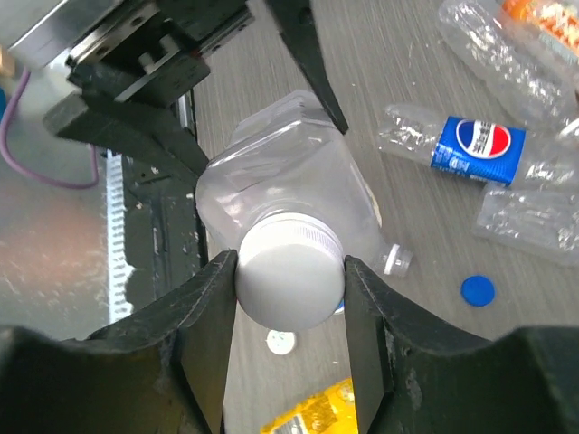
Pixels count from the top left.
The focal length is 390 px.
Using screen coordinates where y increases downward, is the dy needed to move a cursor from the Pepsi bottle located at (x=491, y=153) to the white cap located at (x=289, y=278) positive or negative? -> positive
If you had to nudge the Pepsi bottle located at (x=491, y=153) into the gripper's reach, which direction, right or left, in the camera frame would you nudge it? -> left
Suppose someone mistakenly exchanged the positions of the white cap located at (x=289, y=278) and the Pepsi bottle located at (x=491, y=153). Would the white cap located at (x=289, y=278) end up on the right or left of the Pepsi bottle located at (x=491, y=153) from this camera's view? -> right
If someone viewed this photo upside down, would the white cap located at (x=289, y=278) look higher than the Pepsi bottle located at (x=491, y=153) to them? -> yes
